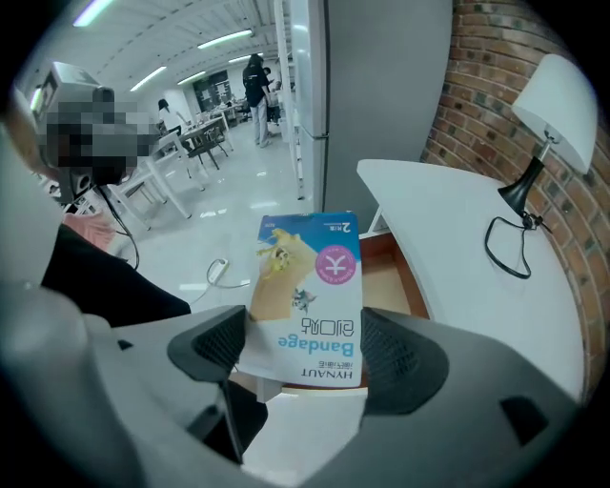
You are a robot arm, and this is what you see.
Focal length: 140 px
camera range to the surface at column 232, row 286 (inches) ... 34
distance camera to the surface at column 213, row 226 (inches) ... 48
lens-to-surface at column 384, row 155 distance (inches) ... 21
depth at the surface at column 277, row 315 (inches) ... 4
